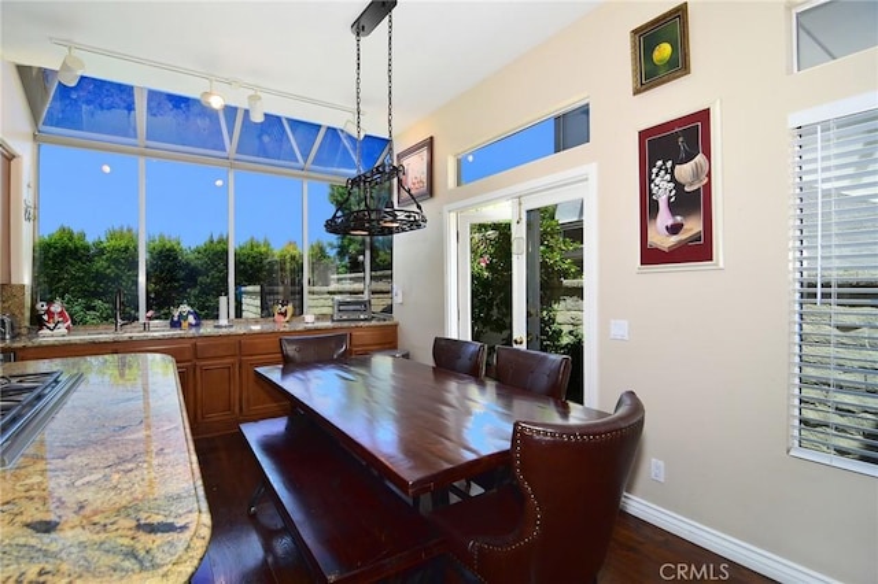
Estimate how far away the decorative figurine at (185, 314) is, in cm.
417.2
